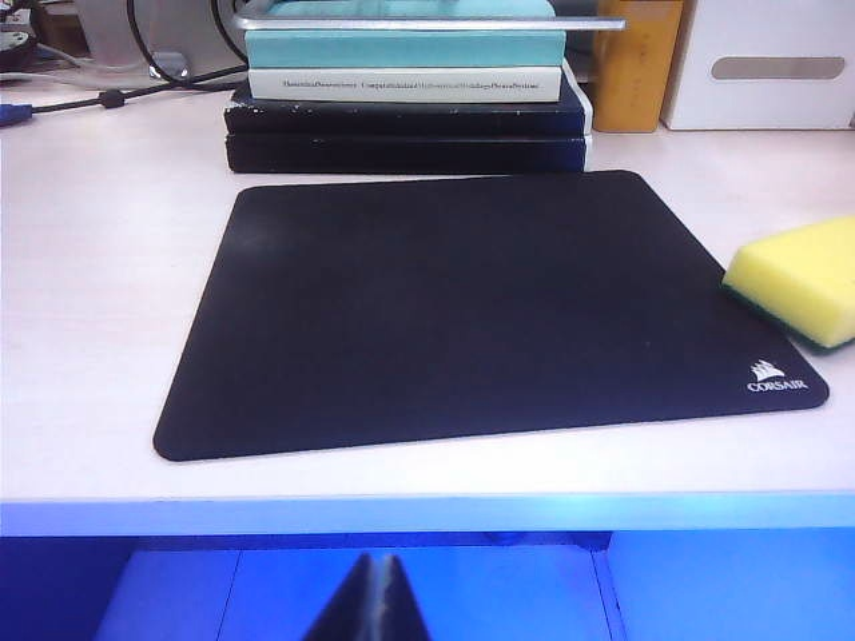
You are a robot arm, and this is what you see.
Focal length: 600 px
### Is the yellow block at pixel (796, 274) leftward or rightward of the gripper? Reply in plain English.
Easy: right.

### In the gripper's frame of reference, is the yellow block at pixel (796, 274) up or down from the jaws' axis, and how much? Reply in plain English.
You'd move 5.4 centimetres down.

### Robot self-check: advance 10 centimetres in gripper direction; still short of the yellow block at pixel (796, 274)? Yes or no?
yes

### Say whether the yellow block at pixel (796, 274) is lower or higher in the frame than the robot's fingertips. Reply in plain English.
In the frame, the yellow block at pixel (796, 274) appears higher than the robot's fingertips.

